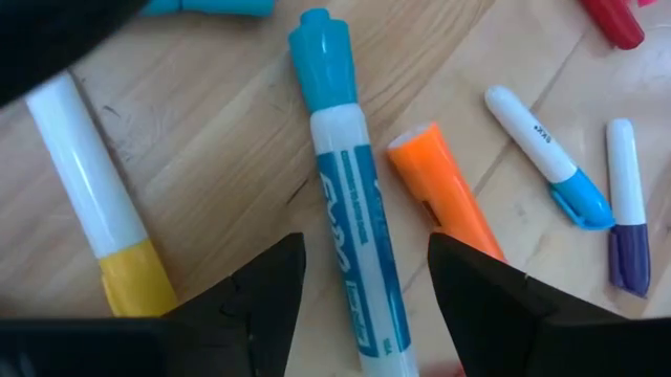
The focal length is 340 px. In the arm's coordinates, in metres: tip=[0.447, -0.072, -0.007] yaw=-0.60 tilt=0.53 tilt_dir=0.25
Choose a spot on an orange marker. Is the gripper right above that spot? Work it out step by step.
Orange marker: pixel (440, 194)
Going straight down, the gripper lands at: (369, 251)
Gap right in the image ≈ 0.023 m
Gap up in the image ≈ 0.018 m
Image right, in the arm's axes = (cos(yaw), sin(yaw)) = (cos(-0.60), sin(-0.60)) = (0.825, -0.565)
Image up, in the arm's axes = (-sin(yaw), cos(yaw)) = (0.565, 0.825)
Move = gap right × image right + gap up × image up = 0.023 × (0.825, -0.565) + 0.018 × (0.565, 0.825) = (0.029, 0.002) m
Target = tip + move = (0.447, -0.072) + (0.029, 0.002) = (0.476, -0.070) m
Distance to move = √(0.029² + 0.002²) = 0.029 m
Lined up (within 0.02 m)? 0.029 ≥ 0.02, so no
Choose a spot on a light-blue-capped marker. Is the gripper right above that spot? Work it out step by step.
Light-blue-capped marker: pixel (351, 219)
Going straight down, the gripper lands at: (369, 251)
Gap right in the image ≈ -0.010 m
Gap up in the image ≈ 0.011 m
Image right, in the arm's axes = (cos(yaw), sin(yaw)) = (cos(-0.60), sin(-0.60)) = (0.825, -0.565)
Image up, in the arm's axes = (-sin(yaw), cos(yaw)) = (0.565, 0.825)
Move = gap right × image right + gap up × image up = -0.010 × (0.825, -0.565) + 0.011 × (0.565, 0.825) = (-0.002, 0.015) m
Target = tip + move = (0.447, -0.072) + (-0.002, 0.015) = (0.445, -0.057) m
Distance to move = √((-0.002)² + 0.015²) = 0.015 m
Lined up (within 0.02 m)? 0.015 < 0.02, so yes
